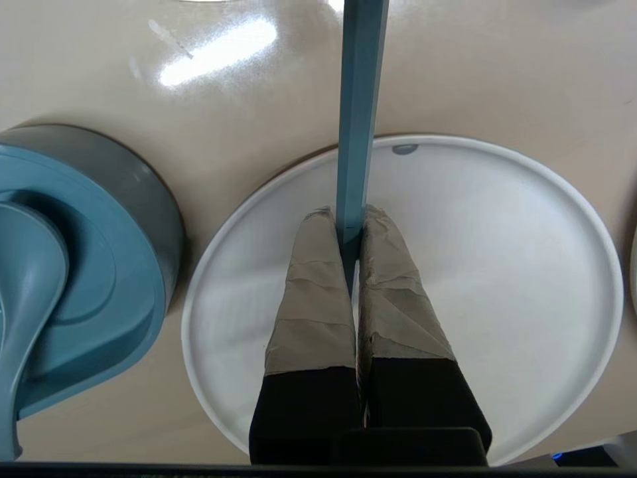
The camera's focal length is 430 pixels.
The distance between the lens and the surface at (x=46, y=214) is 0.191 meters.
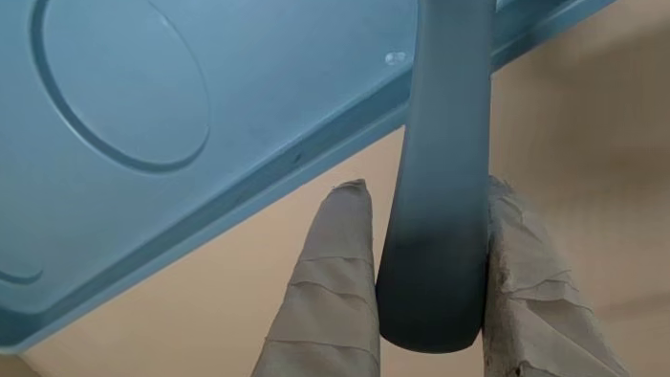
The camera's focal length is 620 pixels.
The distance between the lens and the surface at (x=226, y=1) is 0.198 meters.
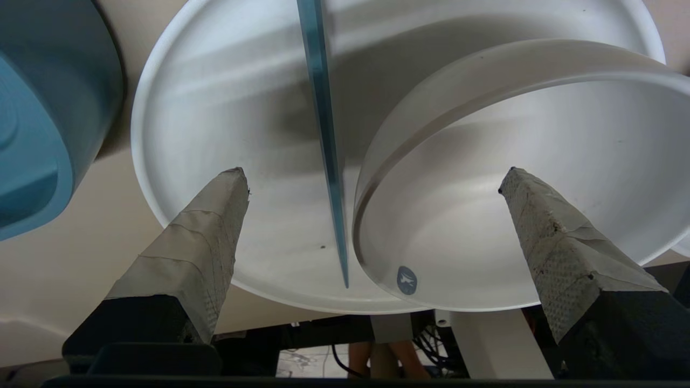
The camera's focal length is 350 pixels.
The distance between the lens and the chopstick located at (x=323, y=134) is 0.165 meters.
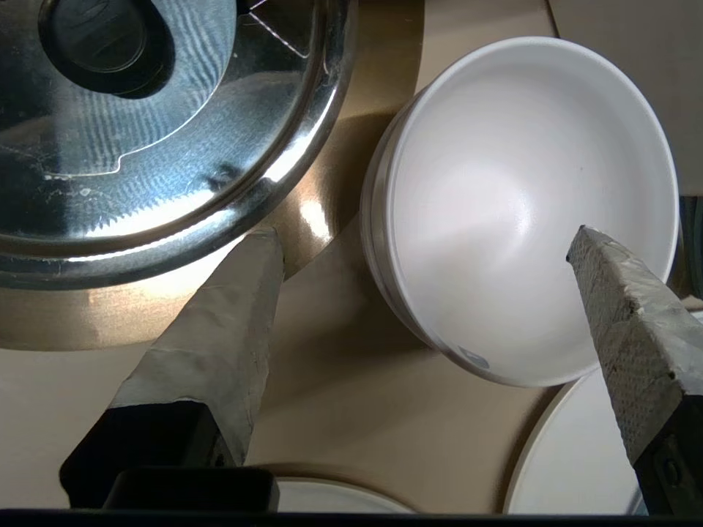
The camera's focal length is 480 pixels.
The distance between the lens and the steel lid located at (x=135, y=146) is 0.191 meters.
